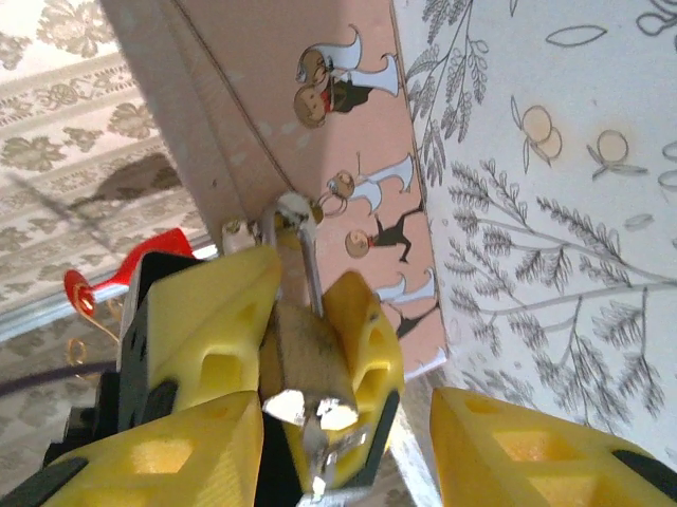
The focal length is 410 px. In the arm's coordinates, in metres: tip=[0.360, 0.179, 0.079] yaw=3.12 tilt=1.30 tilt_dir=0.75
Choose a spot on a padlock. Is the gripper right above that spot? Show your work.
Padlock: pixel (302, 354)
Going straight down, the gripper lands at: (593, 300)
Gap right in the picture ≈ -0.016 m
Gap up in the picture ≈ -0.002 m
Picture right, in the arm's axes = (cos(yaw), sin(yaw)) = (cos(3.12), sin(3.12)) = (-1.000, 0.022)
Picture up, in the arm's axes = (-sin(yaw), cos(yaw)) = (-0.022, -1.000)
Move = gap right · picture right + gap up · picture up = -0.016 · (-1.000, 0.022) + (-0.002) · (-0.022, -1.000) = (0.016, 0.002) m
Target = tip + move = (0.360, 0.179) + (0.016, 0.002) = (0.376, 0.181) m
Distance to move = √(0.016² + 0.002²) = 0.016 m
Lined up (within 0.02 m)? 0.016 < 0.02, so yes
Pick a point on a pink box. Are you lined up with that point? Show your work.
Pink box: pixel (317, 116)
Going straight down, the gripper lands at: (593, 300)
Gap right in the picture ≈ -0.090 m
Gap up in the picture ≈ -0.012 m, after correcting for the viewing angle (in raw pixels, the point is above the landing spot)
Picture right, in the arm's axes = (cos(yaw), sin(yaw)) = (cos(3.12), sin(3.12)) = (-1.000, 0.022)
Picture up, in the arm's axes = (-sin(yaw), cos(yaw)) = (-0.022, -1.000)
Move = gap right · picture right + gap up · picture up = -0.090 · (-1.000, 0.022) + (-0.012) · (-0.022, -1.000) = (0.090, 0.010) m
Target = tip + move = (0.360, 0.179) + (0.090, 0.010) = (0.450, 0.189) m
Distance to move = √(0.090² + 0.010²) = 0.091 m
Lined up (within 0.02 m)? 0.091 ≥ 0.02, so no
